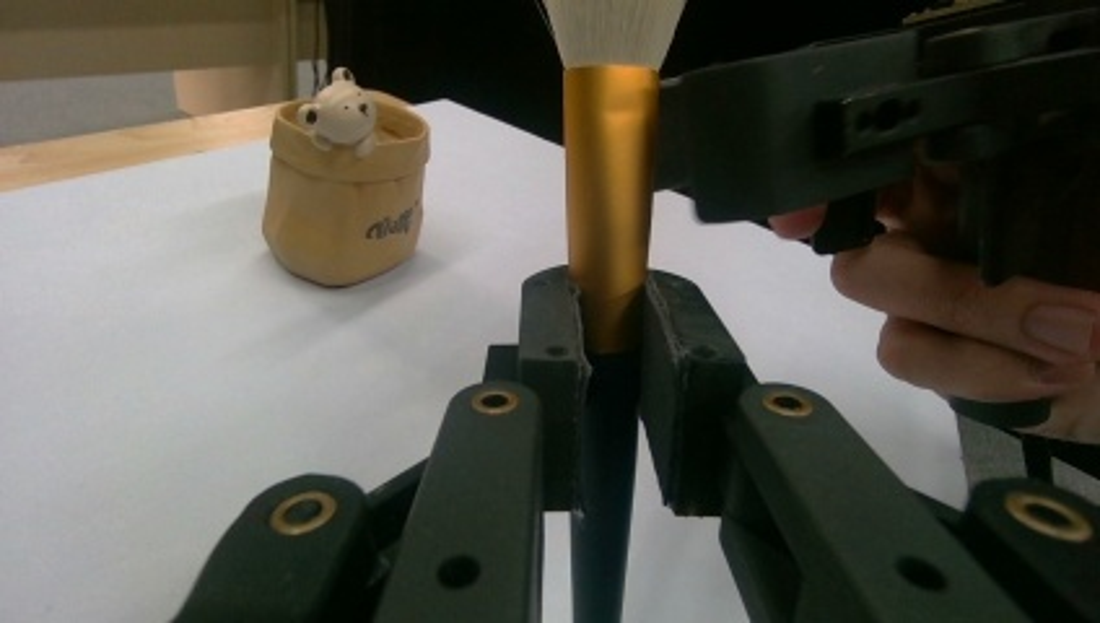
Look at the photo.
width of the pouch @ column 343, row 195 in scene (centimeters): 7.2
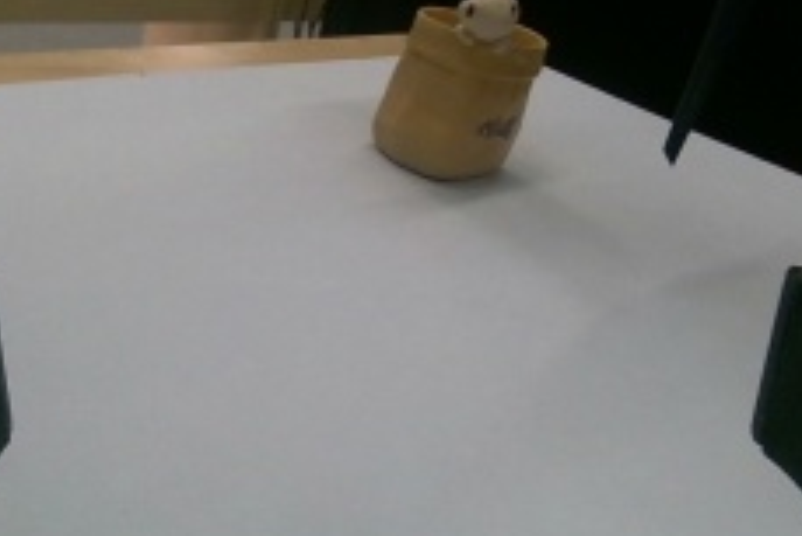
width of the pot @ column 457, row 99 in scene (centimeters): 7.5
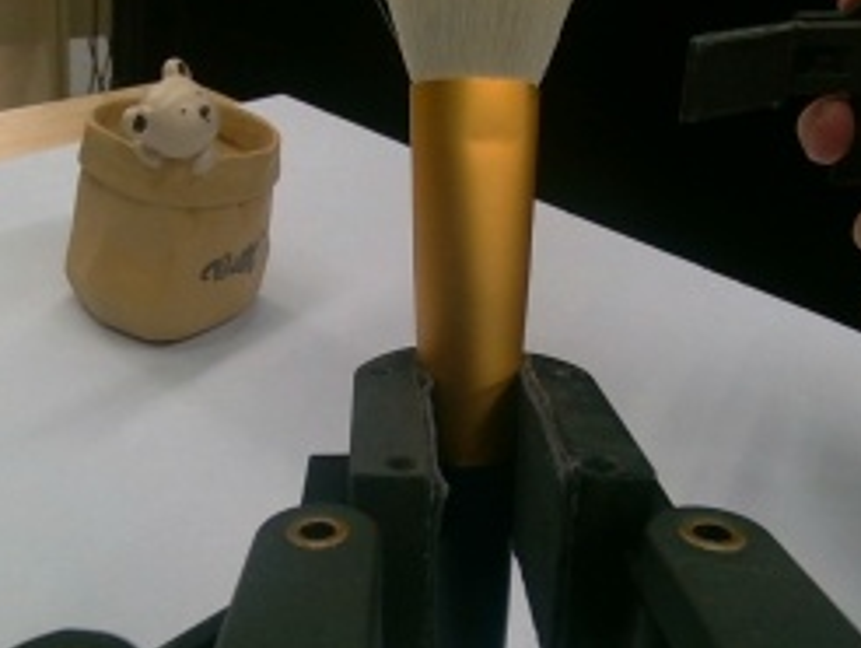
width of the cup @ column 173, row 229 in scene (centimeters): 7.3
